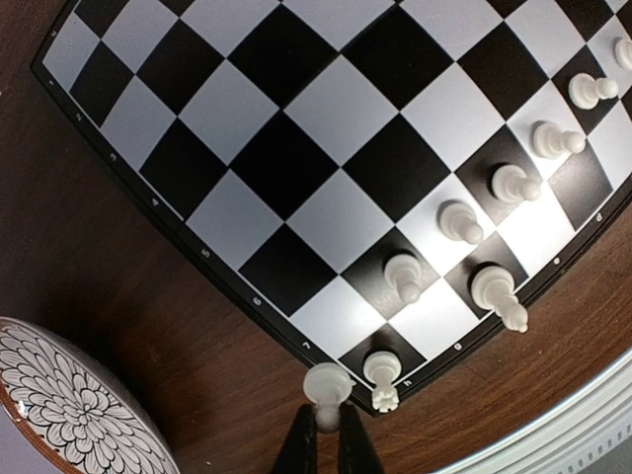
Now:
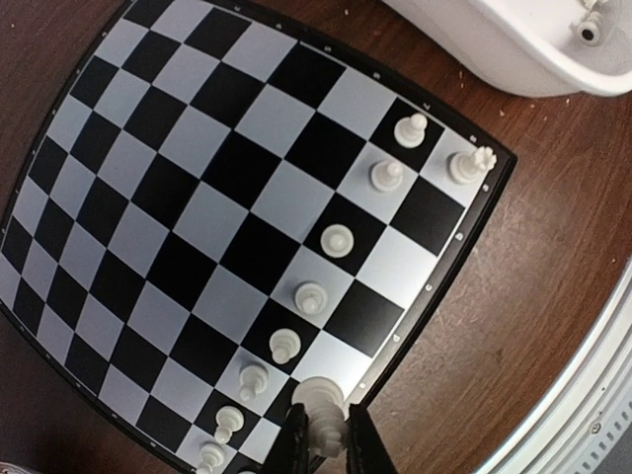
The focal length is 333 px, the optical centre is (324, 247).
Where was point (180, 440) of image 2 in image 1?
[304, 300]
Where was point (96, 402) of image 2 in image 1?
[179, 230]
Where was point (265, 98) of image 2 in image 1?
out of view
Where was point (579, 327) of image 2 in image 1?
out of view
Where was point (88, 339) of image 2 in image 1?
[199, 129]
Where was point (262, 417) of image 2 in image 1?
[442, 278]
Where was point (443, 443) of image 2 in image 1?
[569, 355]
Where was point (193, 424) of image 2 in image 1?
[338, 275]
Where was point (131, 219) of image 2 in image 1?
out of view
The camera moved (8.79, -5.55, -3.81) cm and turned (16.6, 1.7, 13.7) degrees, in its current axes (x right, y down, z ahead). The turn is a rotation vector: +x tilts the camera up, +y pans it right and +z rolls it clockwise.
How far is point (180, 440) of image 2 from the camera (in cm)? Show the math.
Same point in image 1: (304, 300)
Lens distortion: too large to triangulate
Depth by eye ≈ 16.9 cm
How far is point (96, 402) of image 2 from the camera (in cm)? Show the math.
Same point in image 1: (179, 230)
Lens distortion: too large to triangulate
Depth by eye ≈ 16.9 cm
